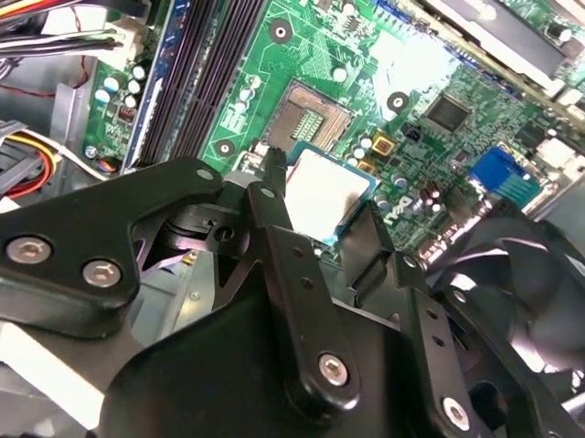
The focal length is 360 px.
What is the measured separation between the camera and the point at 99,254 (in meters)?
0.066

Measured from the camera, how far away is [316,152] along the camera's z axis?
0.140 m

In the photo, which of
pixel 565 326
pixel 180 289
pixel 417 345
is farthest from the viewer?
pixel 180 289

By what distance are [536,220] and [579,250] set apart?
3.1 cm

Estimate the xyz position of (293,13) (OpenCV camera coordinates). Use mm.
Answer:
(1, -103, 181)

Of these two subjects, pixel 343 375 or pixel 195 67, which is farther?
pixel 195 67

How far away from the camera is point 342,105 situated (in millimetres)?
206

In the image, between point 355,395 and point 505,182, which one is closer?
point 355,395

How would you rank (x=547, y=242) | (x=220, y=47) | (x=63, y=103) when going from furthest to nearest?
(x=63, y=103)
(x=220, y=47)
(x=547, y=242)

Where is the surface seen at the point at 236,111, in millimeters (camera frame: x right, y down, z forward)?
(-32, -62, 211)

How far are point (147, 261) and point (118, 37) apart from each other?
12.6 cm

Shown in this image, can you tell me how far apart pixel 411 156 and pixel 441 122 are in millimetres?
26

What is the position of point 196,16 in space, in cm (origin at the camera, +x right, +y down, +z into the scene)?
(-4.7, -9.9, 17.8)

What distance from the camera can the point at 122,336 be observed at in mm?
66

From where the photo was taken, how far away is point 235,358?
0.064 metres

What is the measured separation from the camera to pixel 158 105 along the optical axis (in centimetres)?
20.2

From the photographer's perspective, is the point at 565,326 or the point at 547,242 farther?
the point at 547,242

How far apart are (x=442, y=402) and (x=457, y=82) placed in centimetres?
18.1

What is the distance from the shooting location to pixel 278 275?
78mm

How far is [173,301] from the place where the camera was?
1.029 ft

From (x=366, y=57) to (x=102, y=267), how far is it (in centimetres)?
17.5

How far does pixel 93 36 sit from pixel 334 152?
137mm

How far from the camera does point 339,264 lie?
27.8cm
